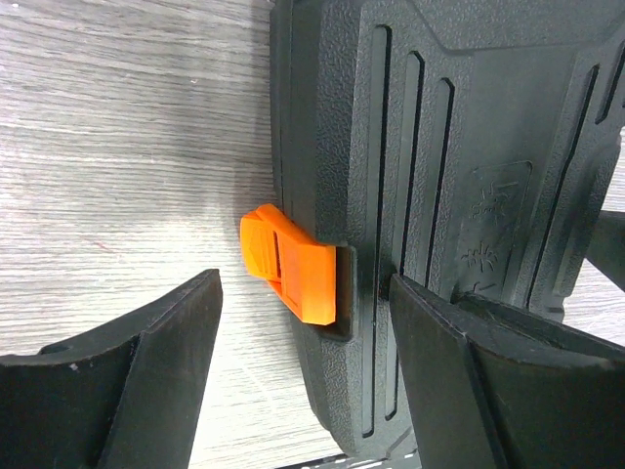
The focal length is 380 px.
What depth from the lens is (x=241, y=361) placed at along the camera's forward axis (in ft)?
0.732

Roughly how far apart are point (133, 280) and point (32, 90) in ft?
0.283

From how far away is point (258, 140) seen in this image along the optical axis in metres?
0.169

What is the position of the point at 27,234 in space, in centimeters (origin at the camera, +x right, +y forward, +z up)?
(-11.6, 15.4, 0.1)

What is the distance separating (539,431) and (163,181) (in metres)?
0.153

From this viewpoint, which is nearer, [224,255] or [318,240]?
[318,240]

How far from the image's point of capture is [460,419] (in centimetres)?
8.2

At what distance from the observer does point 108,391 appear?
66mm

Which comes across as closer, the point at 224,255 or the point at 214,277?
the point at 214,277

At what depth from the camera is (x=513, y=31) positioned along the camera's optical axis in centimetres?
11.6

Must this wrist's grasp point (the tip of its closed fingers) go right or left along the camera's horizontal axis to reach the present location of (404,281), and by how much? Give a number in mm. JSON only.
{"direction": "right", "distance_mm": 34}

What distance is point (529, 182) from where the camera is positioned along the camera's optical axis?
0.487 ft

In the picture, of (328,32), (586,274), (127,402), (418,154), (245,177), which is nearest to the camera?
(127,402)

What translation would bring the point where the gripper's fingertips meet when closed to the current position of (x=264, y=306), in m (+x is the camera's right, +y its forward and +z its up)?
(-0.025, 0.061, -0.022)

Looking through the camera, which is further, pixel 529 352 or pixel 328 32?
pixel 328 32

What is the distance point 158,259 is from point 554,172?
174mm

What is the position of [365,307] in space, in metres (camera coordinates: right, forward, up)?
(0.020, 0.143, -0.027)

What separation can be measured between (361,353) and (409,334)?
1.43 inches

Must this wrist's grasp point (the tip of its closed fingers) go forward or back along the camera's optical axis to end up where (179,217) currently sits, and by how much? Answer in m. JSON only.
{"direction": "forward", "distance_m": 0.023}

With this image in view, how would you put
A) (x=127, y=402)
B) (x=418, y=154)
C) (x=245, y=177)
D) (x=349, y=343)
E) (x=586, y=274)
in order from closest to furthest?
(x=127, y=402) < (x=418, y=154) < (x=349, y=343) < (x=245, y=177) < (x=586, y=274)

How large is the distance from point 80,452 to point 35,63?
130 mm

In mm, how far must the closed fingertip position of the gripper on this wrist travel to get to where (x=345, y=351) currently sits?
32

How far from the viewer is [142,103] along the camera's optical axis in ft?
0.482

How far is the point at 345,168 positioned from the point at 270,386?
173 mm

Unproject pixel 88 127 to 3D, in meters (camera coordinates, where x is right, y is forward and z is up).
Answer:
(-0.085, 0.144, 0.041)

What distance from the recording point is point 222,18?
0.143m

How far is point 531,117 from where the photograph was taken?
13.5 cm
